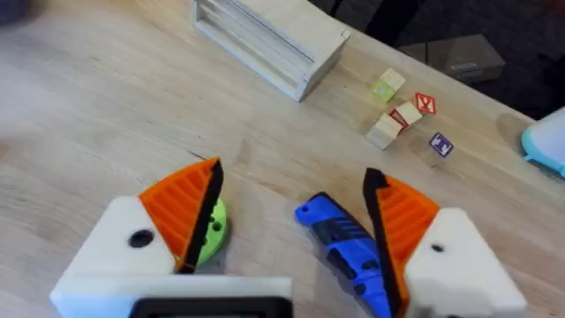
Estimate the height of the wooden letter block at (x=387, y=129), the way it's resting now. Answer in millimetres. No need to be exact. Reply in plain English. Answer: It's 31 millimeters tall.
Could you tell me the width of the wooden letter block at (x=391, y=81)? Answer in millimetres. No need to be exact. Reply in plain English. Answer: Looks like 38 millimeters.
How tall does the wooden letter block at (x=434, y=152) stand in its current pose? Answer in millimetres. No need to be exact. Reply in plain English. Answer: It's 31 millimeters tall.
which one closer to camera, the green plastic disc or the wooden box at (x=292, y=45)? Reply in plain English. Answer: The closer one is the green plastic disc.
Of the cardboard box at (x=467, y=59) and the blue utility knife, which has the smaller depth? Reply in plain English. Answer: The blue utility knife is nearer.
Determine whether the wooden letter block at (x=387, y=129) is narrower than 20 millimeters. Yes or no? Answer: no
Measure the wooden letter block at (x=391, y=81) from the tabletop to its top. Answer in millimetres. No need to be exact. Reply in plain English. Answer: It stands 30 millimeters high.
